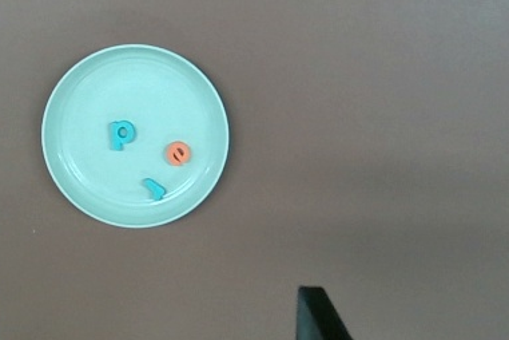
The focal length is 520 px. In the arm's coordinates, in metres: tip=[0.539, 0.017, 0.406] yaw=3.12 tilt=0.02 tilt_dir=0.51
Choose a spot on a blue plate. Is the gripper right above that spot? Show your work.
Blue plate: at (122, 173)
Going straight down, the gripper lands at: (178, 116)
Offset right in the picture ≈ -0.064 m
Offset up in the picture ≈ -0.062 m
Picture right, in the arm's axes = (cos(yaw), sin(yaw)) = (cos(3.12), sin(3.12)) = (-1.000, 0.022)
Picture up, in the arm's axes = (-sin(yaw), cos(yaw)) = (-0.022, -1.000)
Move = offset right × picture right + offset up × picture up = -0.064 × (-1.000, 0.022) + (-0.062) × (-0.022, -1.000) = (0.065, 0.061) m
Target = tip + move = (0.539, 0.017) + (0.065, 0.061) = (0.604, 0.078) m
Distance to move = √(0.065² + 0.061²) = 0.089 m
Lined up (within 0.02 m)? 0.089 ≥ 0.02, so no
